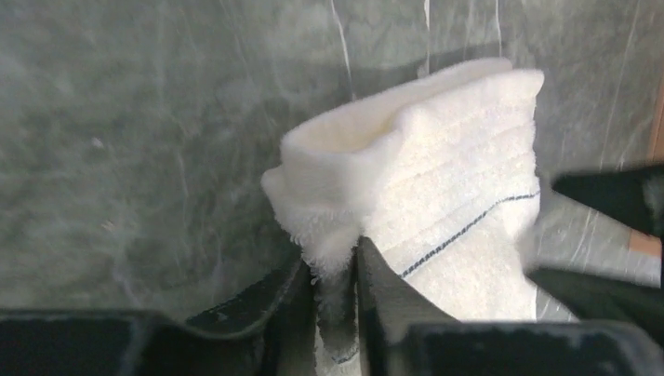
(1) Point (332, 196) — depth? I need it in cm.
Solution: ~12.9 cm
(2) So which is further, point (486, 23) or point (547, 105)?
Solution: point (547, 105)
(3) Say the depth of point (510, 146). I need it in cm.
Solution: ~18.9 cm
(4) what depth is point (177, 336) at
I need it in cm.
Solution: ~3.6 cm
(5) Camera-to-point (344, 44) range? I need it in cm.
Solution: ~14.3 cm
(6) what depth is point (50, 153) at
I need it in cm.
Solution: ~10.0 cm
